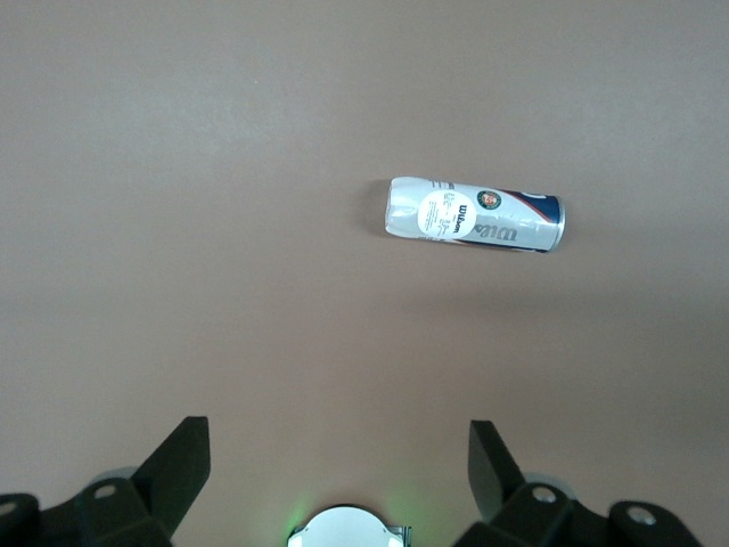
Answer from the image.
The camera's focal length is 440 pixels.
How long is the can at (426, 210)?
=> 0.216 metres
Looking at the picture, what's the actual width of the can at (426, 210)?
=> 0.069 metres
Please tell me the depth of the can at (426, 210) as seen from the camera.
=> 0.525 metres
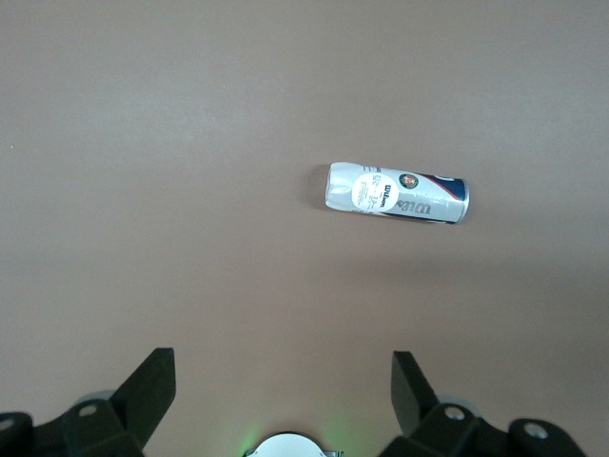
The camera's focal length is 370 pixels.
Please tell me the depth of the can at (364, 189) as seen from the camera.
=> 0.550 metres
